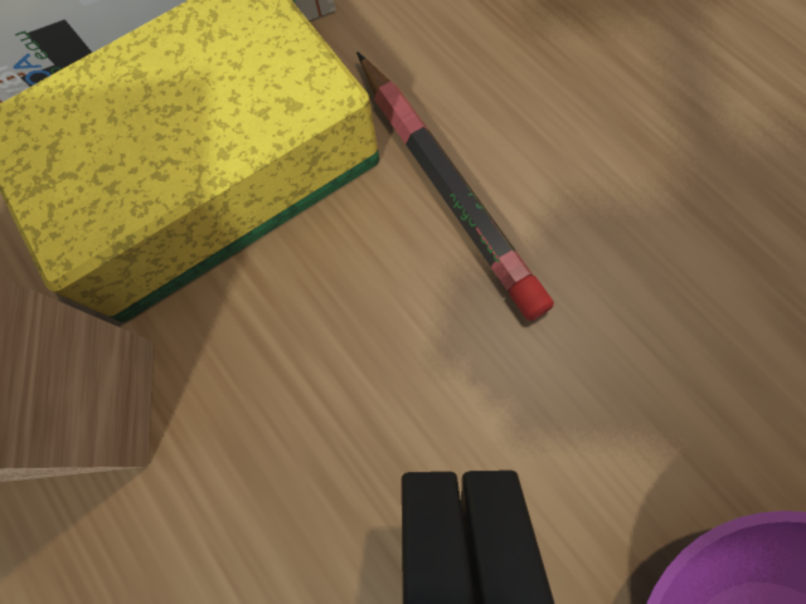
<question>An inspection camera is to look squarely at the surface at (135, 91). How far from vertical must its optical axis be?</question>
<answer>0°.</answer>
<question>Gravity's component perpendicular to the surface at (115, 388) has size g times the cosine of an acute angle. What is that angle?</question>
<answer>90°.</answer>
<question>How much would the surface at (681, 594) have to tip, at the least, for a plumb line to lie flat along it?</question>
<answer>47°.</answer>
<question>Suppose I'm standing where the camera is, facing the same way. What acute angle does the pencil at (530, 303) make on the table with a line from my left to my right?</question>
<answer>60°.</answer>
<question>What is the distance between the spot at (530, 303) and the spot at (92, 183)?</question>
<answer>13 cm.</answer>
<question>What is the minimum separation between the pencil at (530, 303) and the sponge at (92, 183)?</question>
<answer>1 cm.</answer>
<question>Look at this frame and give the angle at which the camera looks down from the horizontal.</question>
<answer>73°.</answer>
